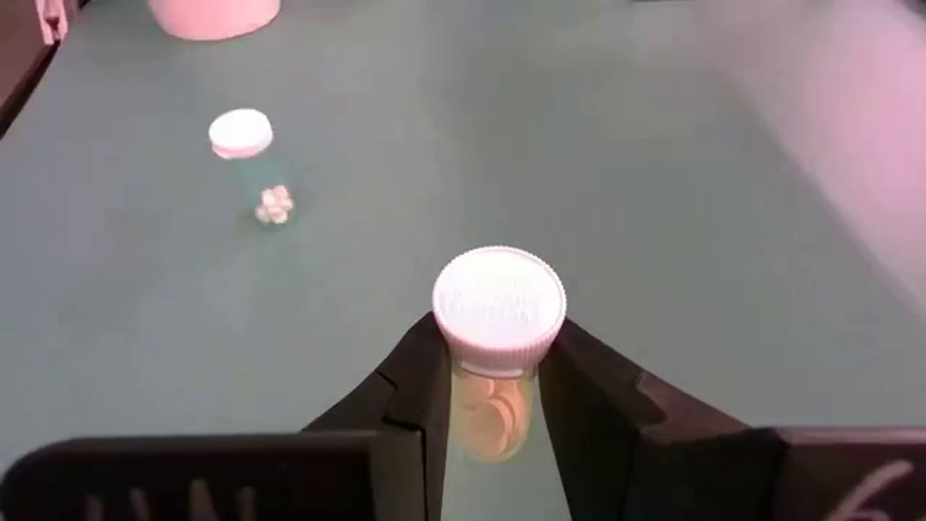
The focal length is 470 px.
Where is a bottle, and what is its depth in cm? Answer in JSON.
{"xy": [239, 130], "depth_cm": 21.6}
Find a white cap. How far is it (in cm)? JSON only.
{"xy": [499, 295], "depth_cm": 9.6}
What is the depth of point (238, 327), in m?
0.22
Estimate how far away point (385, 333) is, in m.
0.22
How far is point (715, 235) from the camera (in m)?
0.26
